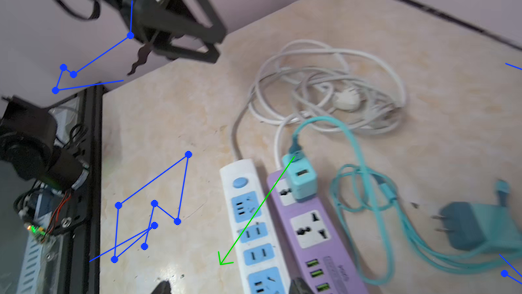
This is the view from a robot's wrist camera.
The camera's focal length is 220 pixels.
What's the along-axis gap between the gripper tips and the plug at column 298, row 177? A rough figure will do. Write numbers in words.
one hundred forty-one millimetres
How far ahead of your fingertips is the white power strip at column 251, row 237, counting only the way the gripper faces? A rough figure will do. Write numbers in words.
one hundred thirty-four millimetres
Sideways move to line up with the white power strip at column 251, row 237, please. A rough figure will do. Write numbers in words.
right by twenty-seven millimetres
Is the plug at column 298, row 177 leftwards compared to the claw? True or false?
false
